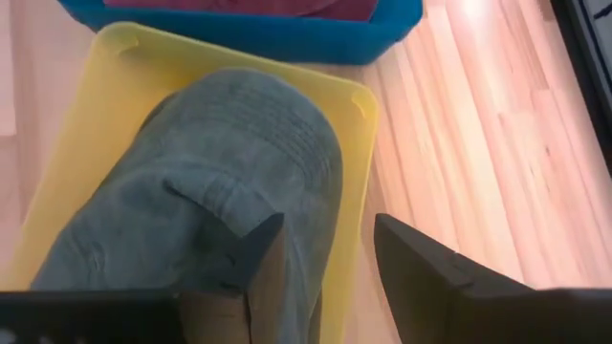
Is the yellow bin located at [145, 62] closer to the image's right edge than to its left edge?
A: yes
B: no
B: no
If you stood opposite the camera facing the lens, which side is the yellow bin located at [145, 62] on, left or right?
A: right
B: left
A: right
